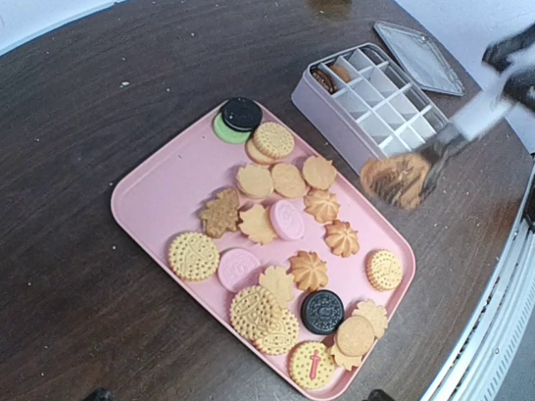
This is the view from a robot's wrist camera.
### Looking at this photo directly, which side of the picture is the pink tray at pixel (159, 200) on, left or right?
left

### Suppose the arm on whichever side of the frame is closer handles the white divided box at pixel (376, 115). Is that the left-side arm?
no

